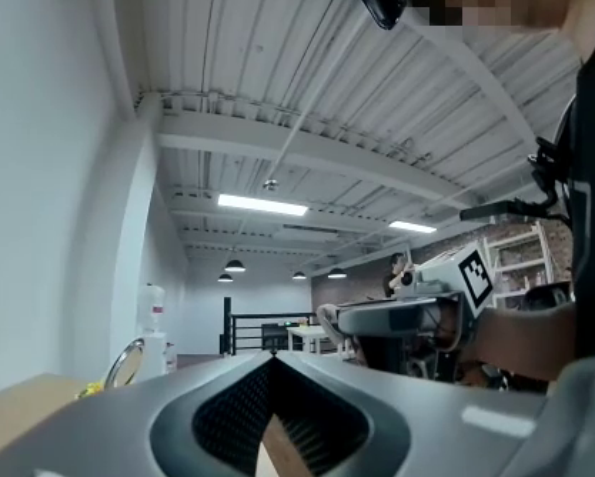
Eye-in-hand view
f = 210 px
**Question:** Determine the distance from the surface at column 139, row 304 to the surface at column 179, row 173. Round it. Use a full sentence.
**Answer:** The straight-line distance between the surface at column 139, row 304 and the surface at column 179, row 173 is 7 feet.

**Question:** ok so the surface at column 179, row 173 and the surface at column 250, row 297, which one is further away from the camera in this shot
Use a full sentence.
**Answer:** Ranking the surface at column 179, row 173 and the surface at column 250, row 297 by depth, the farther comes out as the surface at column 250, row 297.

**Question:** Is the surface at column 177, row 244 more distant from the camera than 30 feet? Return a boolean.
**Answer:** false

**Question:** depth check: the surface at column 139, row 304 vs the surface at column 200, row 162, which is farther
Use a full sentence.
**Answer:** From the camera's viewpoint, the farther of the surface at column 139, row 304 and the surface at column 200, row 162 is the surface at column 200, row 162.

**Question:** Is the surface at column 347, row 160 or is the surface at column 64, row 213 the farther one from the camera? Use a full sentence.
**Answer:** Between the surface at column 347, row 160 and the surface at column 64, row 213, the more distant from the lens is the surface at column 347, row 160.

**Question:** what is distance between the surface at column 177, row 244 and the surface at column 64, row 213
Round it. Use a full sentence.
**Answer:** The direct distance between the surface at column 177, row 244 and the surface at column 64, row 213 works out to 11 feet.

